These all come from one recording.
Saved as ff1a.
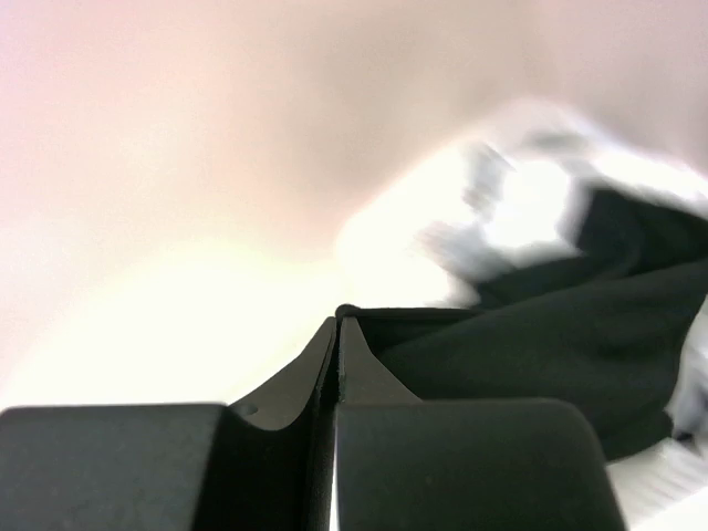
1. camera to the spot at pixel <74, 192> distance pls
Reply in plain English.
Maybe 12.7 inches.
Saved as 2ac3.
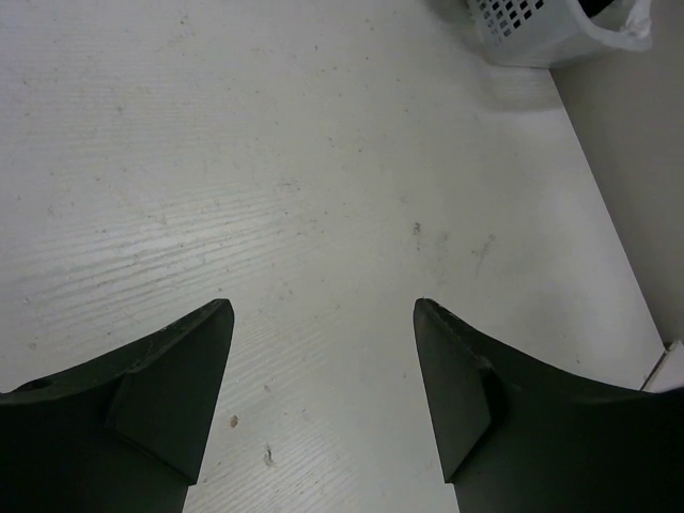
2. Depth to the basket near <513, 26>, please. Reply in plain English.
That's 17.0 inches.
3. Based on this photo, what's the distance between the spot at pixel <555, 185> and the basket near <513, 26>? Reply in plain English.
~7.2 inches
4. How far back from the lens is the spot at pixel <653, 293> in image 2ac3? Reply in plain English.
Estimated at 23.0 inches.
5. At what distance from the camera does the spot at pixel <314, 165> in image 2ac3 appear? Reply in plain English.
It's 11.4 inches away.
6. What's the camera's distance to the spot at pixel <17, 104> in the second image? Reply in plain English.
Its depth is about 7.7 inches.
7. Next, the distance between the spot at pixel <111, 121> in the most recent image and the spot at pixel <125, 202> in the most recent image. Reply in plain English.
Approximately 1.8 inches.
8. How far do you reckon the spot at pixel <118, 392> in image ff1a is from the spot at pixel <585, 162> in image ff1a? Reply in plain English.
Roughly 21.5 inches in a straight line.
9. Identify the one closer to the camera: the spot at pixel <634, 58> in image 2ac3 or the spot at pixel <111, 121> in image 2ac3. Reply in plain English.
I'd say the spot at pixel <111, 121> in image 2ac3.
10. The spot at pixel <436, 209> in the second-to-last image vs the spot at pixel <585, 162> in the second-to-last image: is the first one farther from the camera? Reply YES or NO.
YES
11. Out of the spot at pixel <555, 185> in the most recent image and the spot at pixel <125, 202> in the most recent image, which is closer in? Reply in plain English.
Closer: the spot at pixel <125, 202> in the most recent image
